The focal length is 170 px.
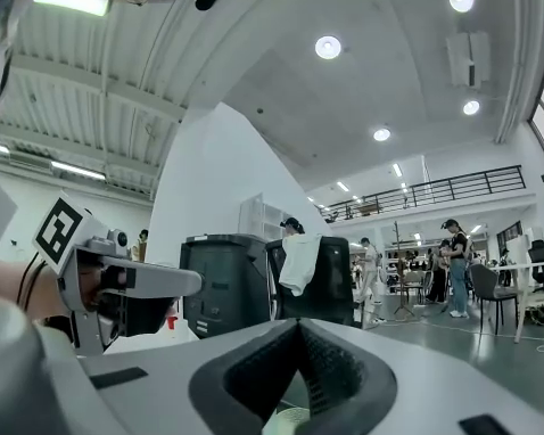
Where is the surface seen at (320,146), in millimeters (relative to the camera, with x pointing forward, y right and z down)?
(5567, 1593, -2478)

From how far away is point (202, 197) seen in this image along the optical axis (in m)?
2.184

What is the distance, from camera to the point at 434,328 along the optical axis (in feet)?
4.261

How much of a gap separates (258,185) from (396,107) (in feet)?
14.258

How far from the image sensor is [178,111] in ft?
5.847

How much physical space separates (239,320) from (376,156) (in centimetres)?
630.6

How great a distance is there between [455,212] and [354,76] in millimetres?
4391

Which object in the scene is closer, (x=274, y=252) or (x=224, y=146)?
(x=274, y=252)

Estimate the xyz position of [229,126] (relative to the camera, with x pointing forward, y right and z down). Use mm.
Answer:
(2786, -748, -1523)

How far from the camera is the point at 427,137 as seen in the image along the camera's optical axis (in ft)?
12.421

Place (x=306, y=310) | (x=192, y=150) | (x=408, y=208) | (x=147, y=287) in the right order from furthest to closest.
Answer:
(x=408, y=208), (x=192, y=150), (x=306, y=310), (x=147, y=287)

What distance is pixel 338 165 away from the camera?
6.017 metres

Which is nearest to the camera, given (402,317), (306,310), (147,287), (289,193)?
(147,287)

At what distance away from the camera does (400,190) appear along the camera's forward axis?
178.37 inches

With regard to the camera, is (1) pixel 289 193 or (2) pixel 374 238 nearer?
(1) pixel 289 193

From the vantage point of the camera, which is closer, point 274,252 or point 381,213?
point 274,252

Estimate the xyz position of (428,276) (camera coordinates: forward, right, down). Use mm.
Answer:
(2585, 3281, 1205)

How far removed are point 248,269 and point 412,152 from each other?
19.881 ft

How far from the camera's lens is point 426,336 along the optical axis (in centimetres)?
118.5

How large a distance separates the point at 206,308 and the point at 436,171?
6.480 meters

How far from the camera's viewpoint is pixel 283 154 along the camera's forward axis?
602.8 cm

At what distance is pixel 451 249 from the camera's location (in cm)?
171.7

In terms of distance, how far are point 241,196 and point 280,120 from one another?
343.8 centimetres
